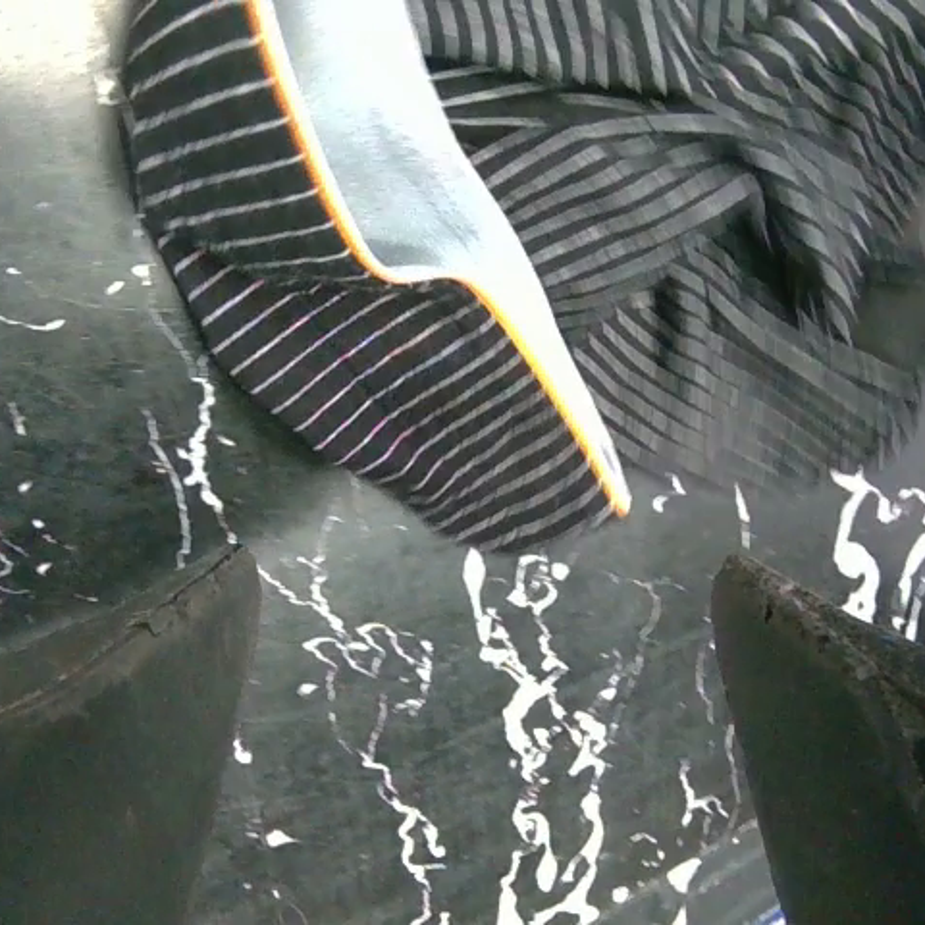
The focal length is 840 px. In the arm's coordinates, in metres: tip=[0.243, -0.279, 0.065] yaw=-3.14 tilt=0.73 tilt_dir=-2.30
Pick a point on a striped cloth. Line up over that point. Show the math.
Striped cloth: pixel (700, 139)
Going straight down, the gripper lands at: (379, 489)
Gap right in the picture ≈ 0.081 m
Gap up in the picture ≈ 0.074 m
Picture right, in the arm's axes = (cos(yaw), sin(yaw)) = (cos(-3.14), sin(-3.14)) = (-1.000, -0.002)
Picture up, in the arm's axes = (-sin(yaw), cos(yaw)) = (0.002, -1.000)
Move = gap right × picture right + gap up × picture up = 0.081 × (-1.000, -0.002) + 0.074 × (0.002, -1.000) = (-0.081, -0.074) m
New position = tip + move = (0.243, -0.279) + (-0.081, -0.074) = (0.162, -0.353) m
Distance to move = √((-0.081)² + (-0.074)²) = 0.110 m
Lined up already (within 0.02 m)? 0.110 ≥ 0.02, so no
